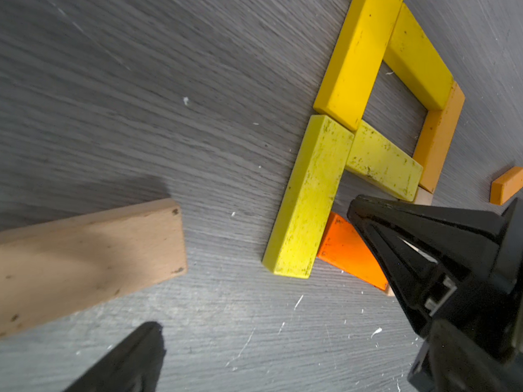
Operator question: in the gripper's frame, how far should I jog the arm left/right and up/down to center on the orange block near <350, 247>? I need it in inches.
right 1.6 inches; down 1.3 inches
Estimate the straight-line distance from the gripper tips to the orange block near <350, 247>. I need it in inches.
4.0 inches
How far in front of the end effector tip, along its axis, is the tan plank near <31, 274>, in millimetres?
6 millimetres
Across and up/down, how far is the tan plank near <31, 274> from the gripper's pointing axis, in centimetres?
left 8.4 centimetres; up 2.2 centimetres
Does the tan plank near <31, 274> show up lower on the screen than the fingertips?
no
